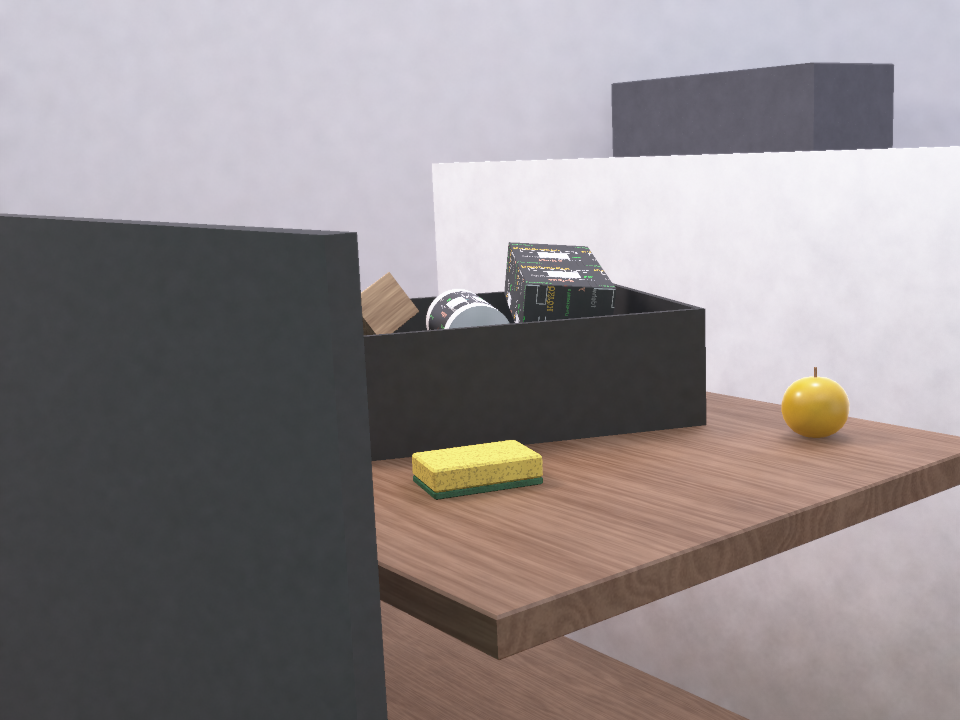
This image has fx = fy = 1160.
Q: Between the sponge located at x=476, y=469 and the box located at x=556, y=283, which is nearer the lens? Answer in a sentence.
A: I'd say the sponge.
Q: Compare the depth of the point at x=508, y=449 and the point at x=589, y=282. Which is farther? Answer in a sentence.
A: The more distant is the point at x=589, y=282.
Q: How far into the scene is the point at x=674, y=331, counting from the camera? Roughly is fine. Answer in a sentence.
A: Its depth is about 116 centimeters.
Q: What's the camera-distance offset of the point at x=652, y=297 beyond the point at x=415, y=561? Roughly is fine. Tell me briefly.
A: Something like 45 centimeters.
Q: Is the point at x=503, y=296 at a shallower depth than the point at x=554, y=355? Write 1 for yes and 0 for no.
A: 0
